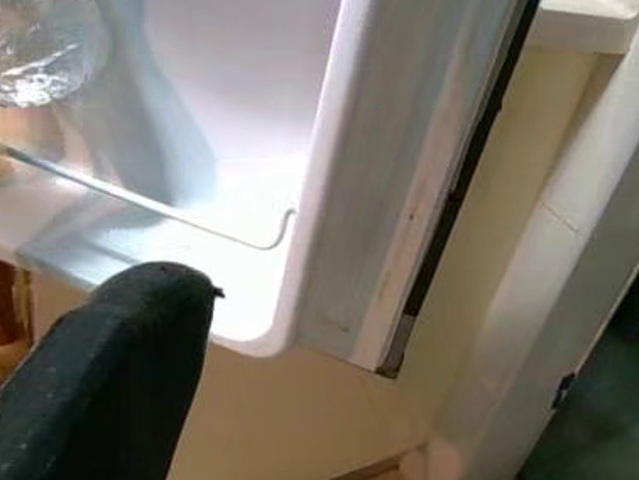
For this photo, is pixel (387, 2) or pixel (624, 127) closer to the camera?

Pixel (387, 2).

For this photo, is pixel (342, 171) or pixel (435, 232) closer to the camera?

Pixel (342, 171).

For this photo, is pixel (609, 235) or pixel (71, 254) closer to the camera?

Pixel (71, 254).

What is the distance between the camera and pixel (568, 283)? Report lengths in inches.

30.5 inches.

